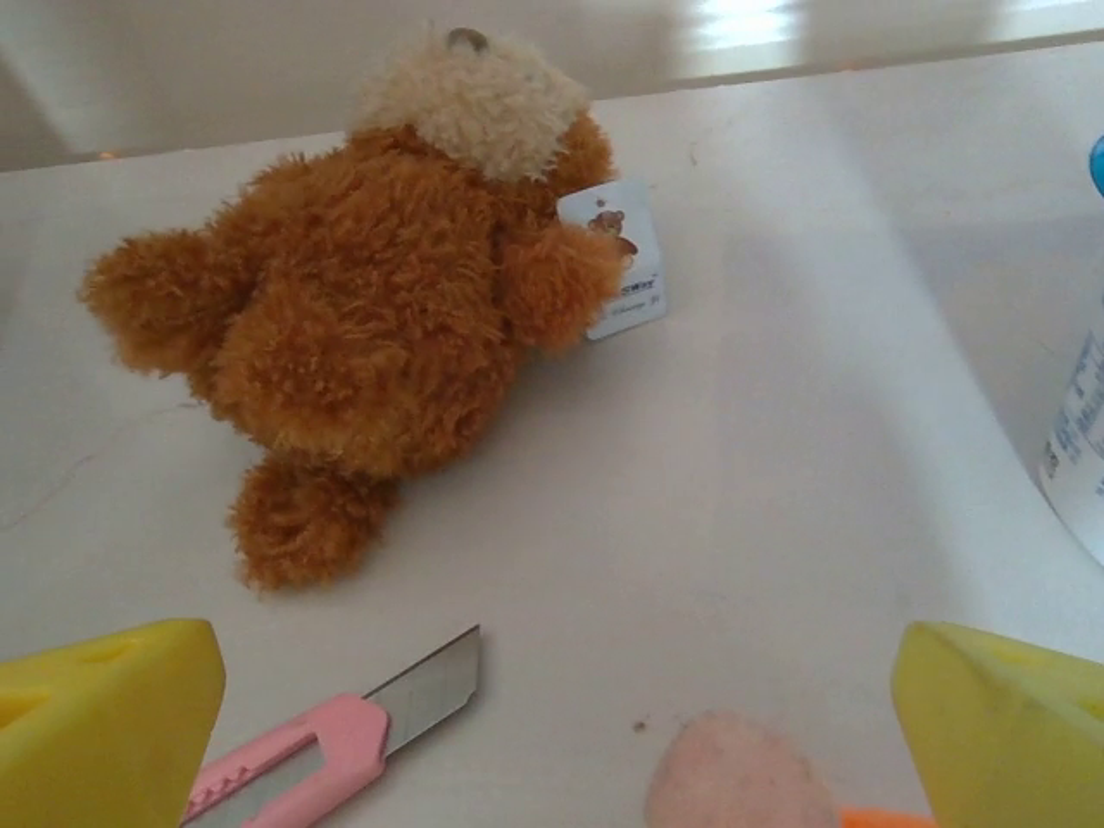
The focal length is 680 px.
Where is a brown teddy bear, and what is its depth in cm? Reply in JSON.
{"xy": [380, 311], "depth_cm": 17.4}
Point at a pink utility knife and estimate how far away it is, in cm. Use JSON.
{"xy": [326, 744], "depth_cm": 16.8}
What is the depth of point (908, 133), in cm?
31.4
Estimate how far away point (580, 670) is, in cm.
17.4
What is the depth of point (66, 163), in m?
0.494
